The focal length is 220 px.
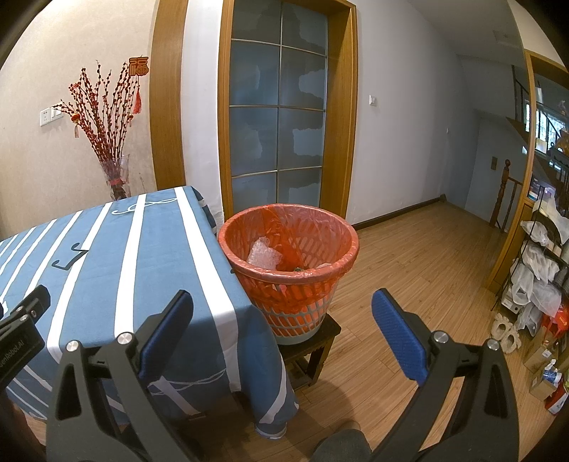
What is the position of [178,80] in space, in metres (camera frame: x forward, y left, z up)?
(0.783, 0.507, 0.737)

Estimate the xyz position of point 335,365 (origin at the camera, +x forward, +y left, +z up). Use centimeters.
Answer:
(85.0, -24.0, -61.8)

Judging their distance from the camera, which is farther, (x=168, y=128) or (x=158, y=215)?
(x=168, y=128)

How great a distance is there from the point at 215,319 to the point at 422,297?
1451 millimetres

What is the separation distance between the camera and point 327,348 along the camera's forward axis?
59.6cm

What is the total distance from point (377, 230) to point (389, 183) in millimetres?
503

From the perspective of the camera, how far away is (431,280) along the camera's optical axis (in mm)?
1355

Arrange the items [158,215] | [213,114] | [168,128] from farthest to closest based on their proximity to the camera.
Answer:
[213,114], [168,128], [158,215]

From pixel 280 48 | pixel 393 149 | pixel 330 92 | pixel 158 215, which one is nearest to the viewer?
pixel 158 215

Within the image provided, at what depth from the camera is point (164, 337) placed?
72 mm

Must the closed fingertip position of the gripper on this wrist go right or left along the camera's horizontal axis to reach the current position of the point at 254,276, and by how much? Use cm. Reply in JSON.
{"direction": "left", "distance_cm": 4.5}

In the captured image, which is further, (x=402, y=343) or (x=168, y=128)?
(x=168, y=128)

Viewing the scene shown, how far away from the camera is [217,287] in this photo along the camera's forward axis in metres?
0.275

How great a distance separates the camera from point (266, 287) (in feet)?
1.117

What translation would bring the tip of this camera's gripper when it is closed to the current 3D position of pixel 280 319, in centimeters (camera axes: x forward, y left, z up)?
(27.4, 0.5, -13.5)

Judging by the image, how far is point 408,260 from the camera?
62.27 inches

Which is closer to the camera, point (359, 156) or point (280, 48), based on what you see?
point (280, 48)

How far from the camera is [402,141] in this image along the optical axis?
6.139ft

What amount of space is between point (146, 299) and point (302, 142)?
165.9cm

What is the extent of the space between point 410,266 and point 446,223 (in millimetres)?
1406

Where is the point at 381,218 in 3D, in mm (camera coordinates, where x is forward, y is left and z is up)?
(2179, -1056, 149)

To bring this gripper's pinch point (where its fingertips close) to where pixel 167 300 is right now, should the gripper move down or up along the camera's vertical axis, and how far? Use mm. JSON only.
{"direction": "down", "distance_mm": 52}

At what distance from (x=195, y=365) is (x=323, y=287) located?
239 millimetres

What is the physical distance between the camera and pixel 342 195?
5.613 ft

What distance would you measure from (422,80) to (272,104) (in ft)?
6.195

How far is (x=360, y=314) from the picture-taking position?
113.1 cm

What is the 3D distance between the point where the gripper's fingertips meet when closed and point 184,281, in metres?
0.208
